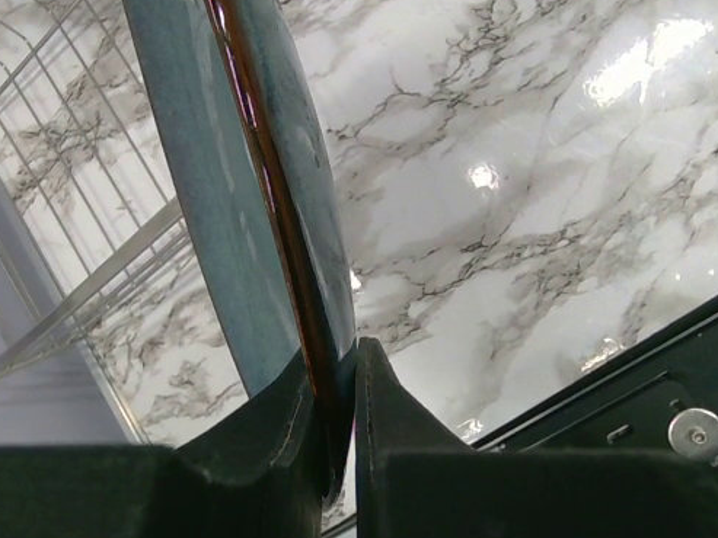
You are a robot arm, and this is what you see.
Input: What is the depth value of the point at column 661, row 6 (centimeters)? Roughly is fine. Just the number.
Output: 32
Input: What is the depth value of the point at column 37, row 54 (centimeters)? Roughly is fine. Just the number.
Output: 45
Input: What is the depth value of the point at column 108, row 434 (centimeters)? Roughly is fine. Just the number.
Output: 45
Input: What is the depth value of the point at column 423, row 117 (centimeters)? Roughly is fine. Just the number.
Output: 36
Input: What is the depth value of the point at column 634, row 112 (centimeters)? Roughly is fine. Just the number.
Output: 33
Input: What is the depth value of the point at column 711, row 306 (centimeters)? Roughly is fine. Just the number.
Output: 32
